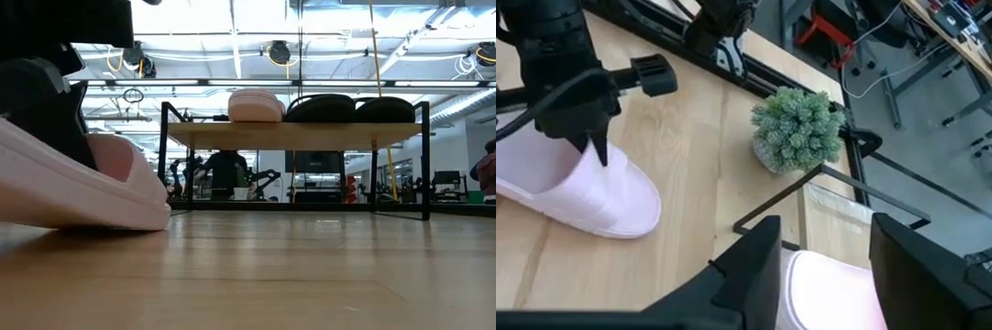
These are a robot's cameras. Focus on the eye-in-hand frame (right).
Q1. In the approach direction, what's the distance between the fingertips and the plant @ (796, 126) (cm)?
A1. It's 43.9 cm.

